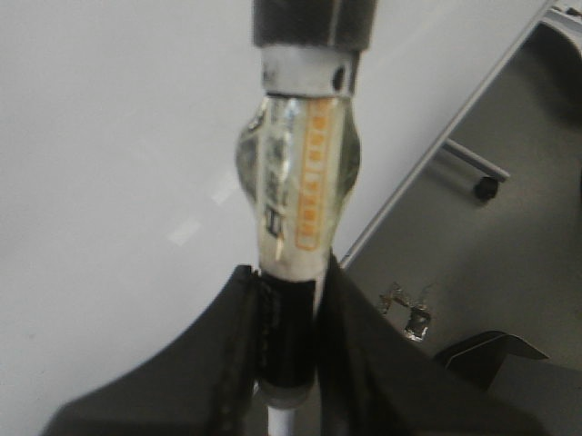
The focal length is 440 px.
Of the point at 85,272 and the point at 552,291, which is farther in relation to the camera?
the point at 552,291

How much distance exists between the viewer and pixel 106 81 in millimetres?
285

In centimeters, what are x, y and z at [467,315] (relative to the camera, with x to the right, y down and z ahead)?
(44.9, 30.1, 114.4)

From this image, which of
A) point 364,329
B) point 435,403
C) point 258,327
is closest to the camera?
point 435,403

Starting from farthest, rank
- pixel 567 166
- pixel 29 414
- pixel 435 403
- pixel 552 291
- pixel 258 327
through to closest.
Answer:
pixel 567 166
pixel 552 291
pixel 29 414
pixel 258 327
pixel 435 403

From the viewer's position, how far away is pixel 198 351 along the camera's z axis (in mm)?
77

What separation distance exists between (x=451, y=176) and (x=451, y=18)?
0.85 m

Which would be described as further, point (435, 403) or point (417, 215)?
point (417, 215)

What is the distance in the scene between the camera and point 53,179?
279 mm

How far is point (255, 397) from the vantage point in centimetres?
13.0

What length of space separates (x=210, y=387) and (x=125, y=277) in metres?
0.29

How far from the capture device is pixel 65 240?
29.3cm

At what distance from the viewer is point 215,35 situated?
0.33 meters

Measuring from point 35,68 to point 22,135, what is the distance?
0.04m

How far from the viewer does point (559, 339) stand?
111.9 cm

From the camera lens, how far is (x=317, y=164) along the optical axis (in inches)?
3.46

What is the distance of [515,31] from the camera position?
649mm

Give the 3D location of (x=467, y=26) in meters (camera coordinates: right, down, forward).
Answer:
(0.218, -0.212, 0.557)

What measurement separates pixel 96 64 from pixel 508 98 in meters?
1.43

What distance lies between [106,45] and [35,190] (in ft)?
0.33

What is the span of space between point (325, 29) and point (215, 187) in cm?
29.9

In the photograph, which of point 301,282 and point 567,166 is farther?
point 567,166

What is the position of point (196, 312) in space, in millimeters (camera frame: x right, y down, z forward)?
(-82, 99, 385)
